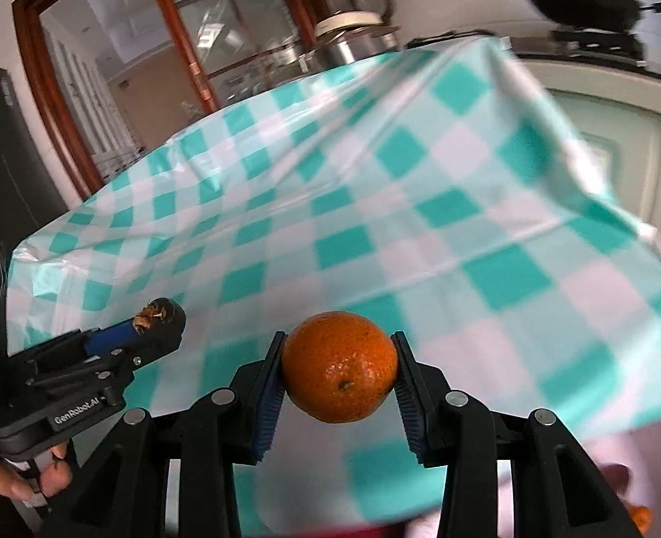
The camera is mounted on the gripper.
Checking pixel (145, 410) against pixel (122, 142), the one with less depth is pixel (145, 410).
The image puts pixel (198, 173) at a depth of 22 inches.
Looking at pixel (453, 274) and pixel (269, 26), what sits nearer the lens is pixel (453, 274).
